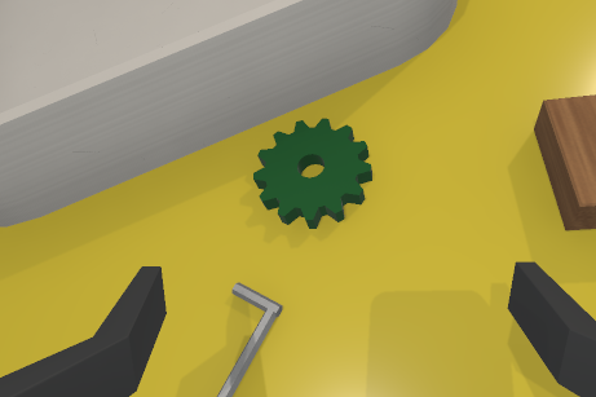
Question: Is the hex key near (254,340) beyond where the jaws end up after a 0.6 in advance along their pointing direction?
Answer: yep

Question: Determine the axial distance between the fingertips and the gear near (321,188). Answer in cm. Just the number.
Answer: 6.7

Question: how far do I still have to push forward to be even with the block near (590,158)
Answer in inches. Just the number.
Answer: 1.8

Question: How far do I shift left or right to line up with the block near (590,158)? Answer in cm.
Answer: right by 8.2

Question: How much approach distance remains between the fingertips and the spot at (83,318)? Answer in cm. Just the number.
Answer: 5.1

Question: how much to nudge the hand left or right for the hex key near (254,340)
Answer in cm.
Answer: left by 2.3

